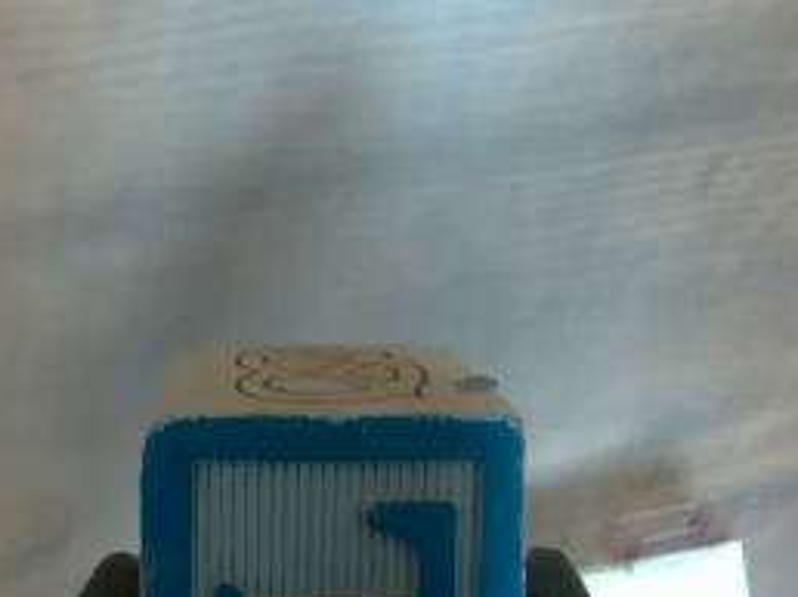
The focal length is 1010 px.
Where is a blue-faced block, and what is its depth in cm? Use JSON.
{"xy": [335, 453], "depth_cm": 7.5}
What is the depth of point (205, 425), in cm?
7.5
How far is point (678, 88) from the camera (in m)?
0.271
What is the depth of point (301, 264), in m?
0.280
